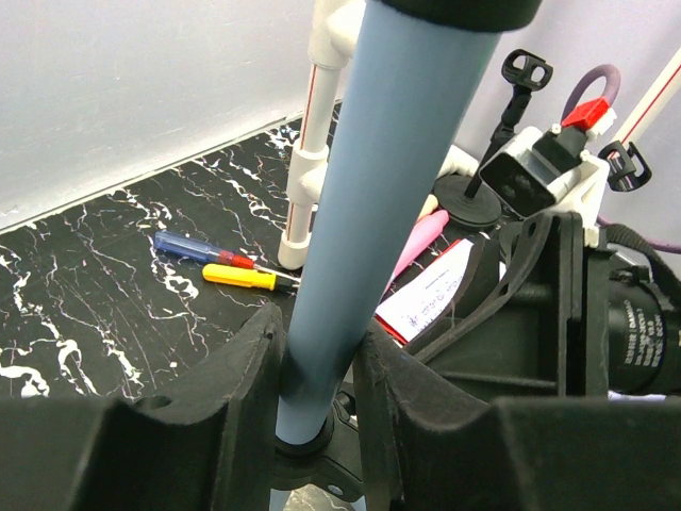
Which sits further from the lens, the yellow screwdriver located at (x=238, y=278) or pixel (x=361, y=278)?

the yellow screwdriver located at (x=238, y=278)

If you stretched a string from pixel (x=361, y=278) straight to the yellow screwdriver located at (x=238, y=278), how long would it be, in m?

0.432 m

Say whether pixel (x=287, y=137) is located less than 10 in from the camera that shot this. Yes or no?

no

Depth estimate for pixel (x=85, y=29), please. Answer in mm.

475 mm

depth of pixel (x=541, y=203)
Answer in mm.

250 mm

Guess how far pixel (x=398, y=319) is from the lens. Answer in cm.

53.7 cm

